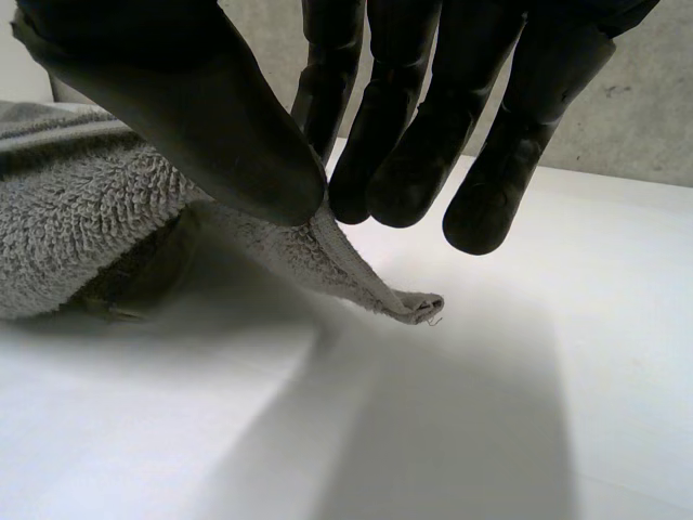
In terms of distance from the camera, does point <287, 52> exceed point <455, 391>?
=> yes
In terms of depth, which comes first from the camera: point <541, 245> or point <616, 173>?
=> Point <541, 245>, I think.
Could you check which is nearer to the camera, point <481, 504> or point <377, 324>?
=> It looks like point <481, 504> is nearer.
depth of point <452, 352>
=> Looks like 18.5 cm.
